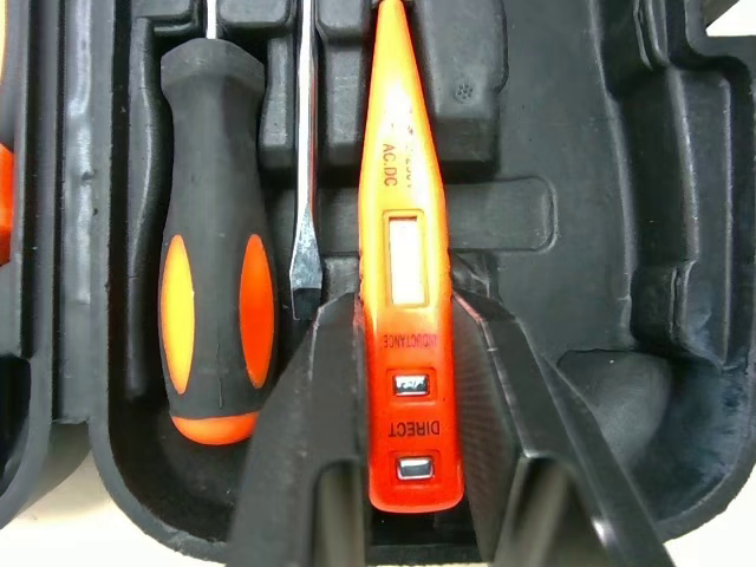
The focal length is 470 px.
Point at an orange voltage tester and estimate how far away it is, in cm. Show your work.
Position in the image: (402, 177)
Edge pixels: (360, 258), (449, 255)
Size in pixels = sqrt((449 - 360)^2 + (258 - 255)^2) = 89 px
Actual size: about 1.8 cm
Distance from the camera = focal length * actual size / size in pixels = 470 * 1.8 / 89 = 9.5 cm
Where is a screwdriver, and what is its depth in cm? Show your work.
Position in the image: (213, 319)
Edge pixels: (218, 39), (218, 444)
Size in pixels = 444 - 39 = 405 px
Actual size: about 8.9 cm
Distance from the camera = focal length * actual size / size in pixels = 470 * 8.9 / 405 = 10.3 cm
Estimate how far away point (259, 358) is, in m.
0.102
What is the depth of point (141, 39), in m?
0.106
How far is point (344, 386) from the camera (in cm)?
6.3
